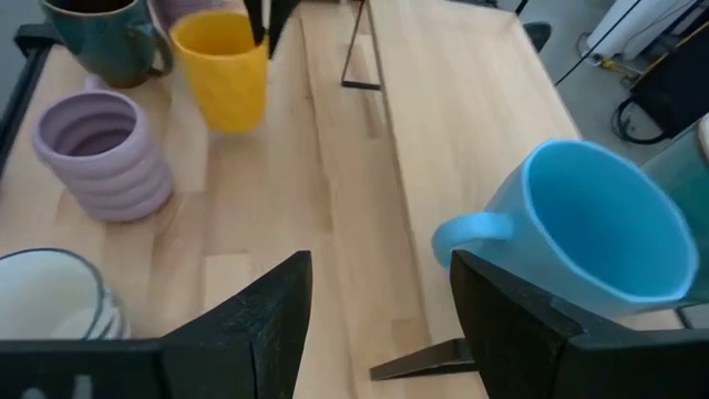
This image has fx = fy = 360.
How far is the spot at [491, 115] from where the picture was taken? (in centimetres)
Answer: 34.0 cm
How far is the spot at [345, 292] from where the picture was taken? (in centimetres)
Answer: 37.3 cm
How far is the spot at [67, 147] from where the picture was taken? (in centimetres)
Answer: 31.9 cm
How far is the spot at [187, 211] from where the picture was taken? (in centimetres)
Answer: 38.2 cm
How far is the spot at [211, 258] from where the picture was taken? (in centimetres)
Answer: 36.1 cm
